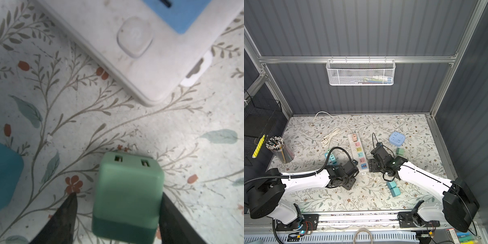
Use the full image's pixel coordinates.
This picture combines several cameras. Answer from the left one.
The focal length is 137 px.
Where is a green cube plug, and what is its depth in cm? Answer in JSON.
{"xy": [128, 194], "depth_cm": 8.1}
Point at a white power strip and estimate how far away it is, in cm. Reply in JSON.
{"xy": [143, 53], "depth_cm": 6.9}
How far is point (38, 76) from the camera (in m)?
0.10
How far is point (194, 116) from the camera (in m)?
0.10
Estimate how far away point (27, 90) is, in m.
0.11
